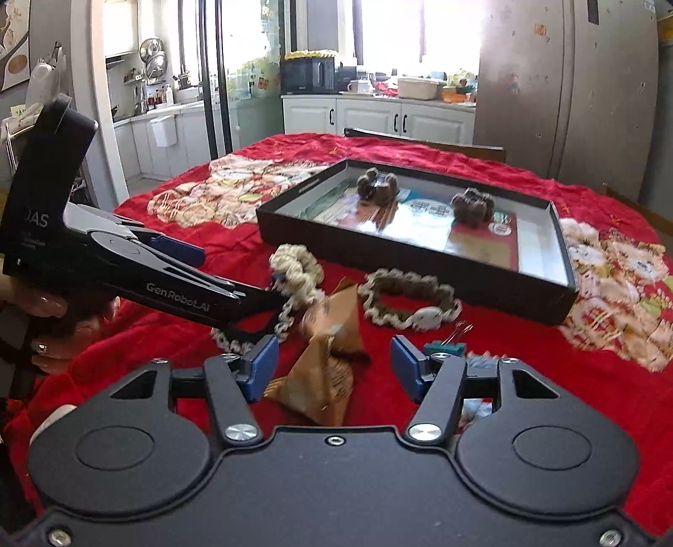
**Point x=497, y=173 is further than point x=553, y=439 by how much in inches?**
About 19.3 inches.

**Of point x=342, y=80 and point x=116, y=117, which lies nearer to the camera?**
Point x=342, y=80.

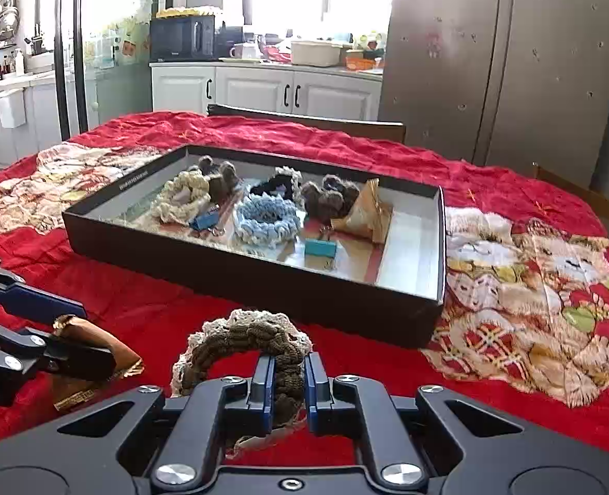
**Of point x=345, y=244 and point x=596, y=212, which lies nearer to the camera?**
Point x=345, y=244.

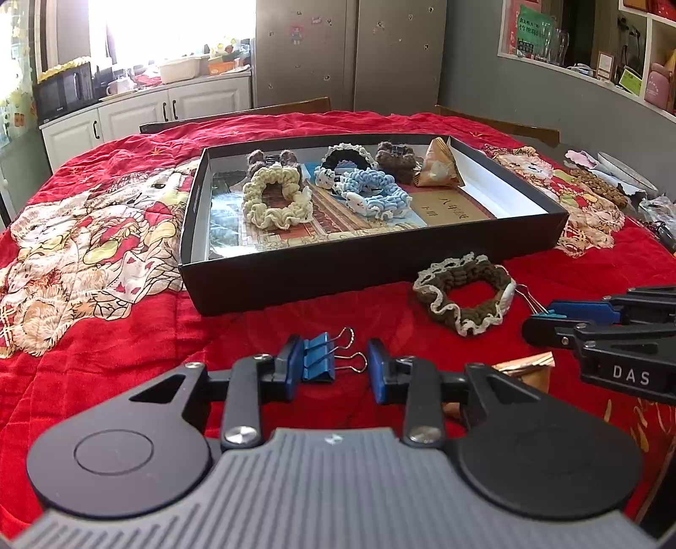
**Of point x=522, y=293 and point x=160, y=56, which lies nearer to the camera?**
Point x=522, y=293.

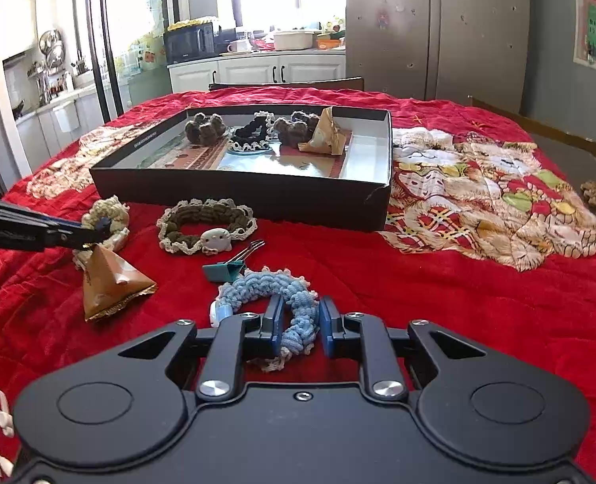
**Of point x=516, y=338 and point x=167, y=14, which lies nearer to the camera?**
Point x=516, y=338.

